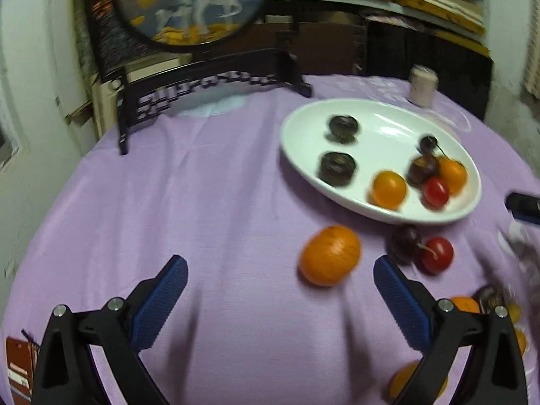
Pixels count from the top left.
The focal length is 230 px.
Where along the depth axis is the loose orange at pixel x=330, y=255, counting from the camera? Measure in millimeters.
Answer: Estimated at 138 millimeters.
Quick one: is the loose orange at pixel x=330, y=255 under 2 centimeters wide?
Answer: No.
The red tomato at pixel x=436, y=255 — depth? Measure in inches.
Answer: The depth is 6 inches.
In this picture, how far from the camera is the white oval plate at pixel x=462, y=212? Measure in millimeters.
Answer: Estimated at 160 millimeters.
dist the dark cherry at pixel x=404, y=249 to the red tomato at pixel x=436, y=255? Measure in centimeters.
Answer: roughly 3 centimeters
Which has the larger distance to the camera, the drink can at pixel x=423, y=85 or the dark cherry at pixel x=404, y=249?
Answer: The drink can sits farther back.
